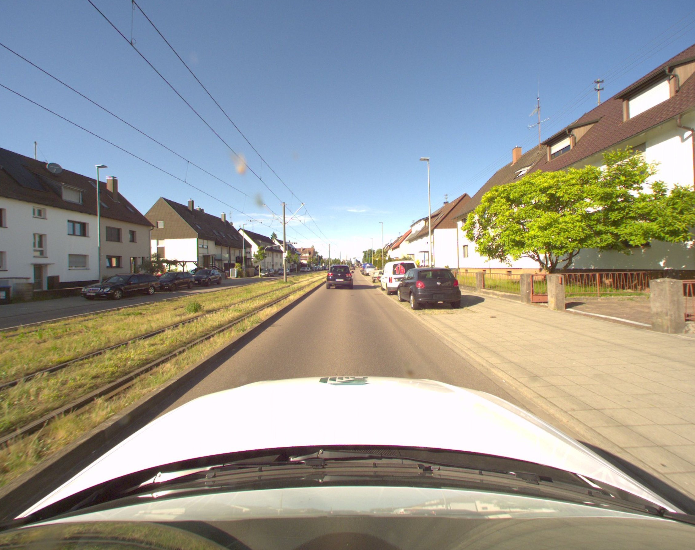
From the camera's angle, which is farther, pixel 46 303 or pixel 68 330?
pixel 46 303

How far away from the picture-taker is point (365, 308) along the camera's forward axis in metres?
11.1

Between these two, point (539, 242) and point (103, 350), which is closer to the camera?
point (103, 350)

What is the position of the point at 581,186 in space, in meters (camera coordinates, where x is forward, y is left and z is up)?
(10.33, -8.02, 3.00)

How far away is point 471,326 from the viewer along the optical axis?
7236mm

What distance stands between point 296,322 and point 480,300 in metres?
7.30

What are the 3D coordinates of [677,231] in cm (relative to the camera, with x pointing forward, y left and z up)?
(932, -1007, 132)

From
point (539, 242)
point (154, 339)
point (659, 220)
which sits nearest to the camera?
point (154, 339)

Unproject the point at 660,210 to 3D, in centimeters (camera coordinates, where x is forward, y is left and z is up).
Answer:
(877, -902, 184)

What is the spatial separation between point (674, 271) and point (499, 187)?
21.3 ft

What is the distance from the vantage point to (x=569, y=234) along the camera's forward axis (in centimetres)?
984

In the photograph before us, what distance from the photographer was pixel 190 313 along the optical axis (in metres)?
9.93

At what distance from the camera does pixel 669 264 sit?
1134 cm

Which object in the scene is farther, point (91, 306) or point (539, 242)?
point (91, 306)

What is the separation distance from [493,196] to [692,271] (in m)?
6.93

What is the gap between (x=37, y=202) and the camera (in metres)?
21.0

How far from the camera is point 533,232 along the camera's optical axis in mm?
10677

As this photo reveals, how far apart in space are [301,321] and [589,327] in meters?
6.77

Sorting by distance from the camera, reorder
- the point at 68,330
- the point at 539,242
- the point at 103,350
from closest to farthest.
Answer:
the point at 103,350 < the point at 68,330 < the point at 539,242

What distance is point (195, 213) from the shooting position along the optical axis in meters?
53.2

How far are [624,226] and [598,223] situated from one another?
0.87m

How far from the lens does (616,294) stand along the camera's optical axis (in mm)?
10374

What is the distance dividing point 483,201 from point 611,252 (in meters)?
6.73
